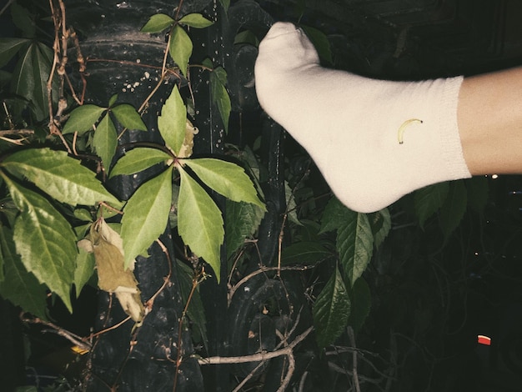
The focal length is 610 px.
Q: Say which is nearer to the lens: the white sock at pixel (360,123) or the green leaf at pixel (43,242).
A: The green leaf.
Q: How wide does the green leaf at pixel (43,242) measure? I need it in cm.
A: 4.0 cm.
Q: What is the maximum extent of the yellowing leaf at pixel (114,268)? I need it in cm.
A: 8.5 cm.
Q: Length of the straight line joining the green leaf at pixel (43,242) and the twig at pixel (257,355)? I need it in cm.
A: 28.3 cm.
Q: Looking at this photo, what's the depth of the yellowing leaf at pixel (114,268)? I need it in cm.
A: 47.6 cm.
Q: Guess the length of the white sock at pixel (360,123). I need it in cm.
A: 24.7 cm.
